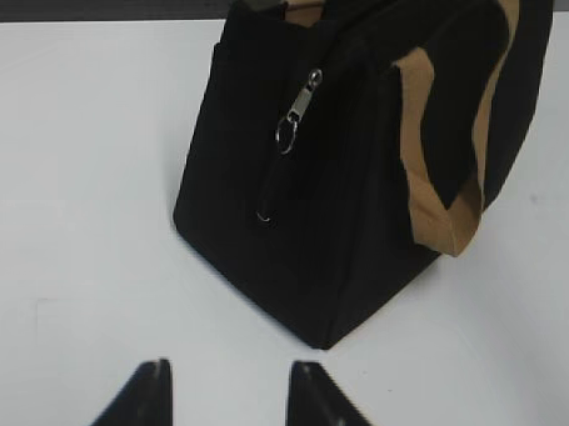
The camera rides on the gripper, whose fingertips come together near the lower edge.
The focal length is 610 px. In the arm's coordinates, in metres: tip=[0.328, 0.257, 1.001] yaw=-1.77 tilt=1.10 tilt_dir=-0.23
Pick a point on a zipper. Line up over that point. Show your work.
Zipper: pixel (299, 113)
Going straight down, the gripper lands: below the picture
Offset right in the picture ≈ 0.039 m
Offset up in the picture ≈ 0.204 m
Picture right, in the arm's axes = (cos(yaw), sin(yaw)) = (cos(-1.77), sin(-1.77)) = (-0.198, -0.980)
Picture up, in the arm's axes = (-sin(yaw), cos(yaw)) = (0.980, -0.198)
Move = offset right * picture right + offset up * picture up = 0.039 * (-0.198, -0.980) + 0.204 * (0.980, -0.198) = (0.192, -0.079) m
Goal = tip + move = (0.328, 0.257) + (0.192, -0.079) = (0.520, 0.178) m
Length of the move = sqrt(0.192^2 + (-0.079)^2) = 0.208 m
Lined up to begin with (within 0.02 m)? 0.208 >= 0.02, so no
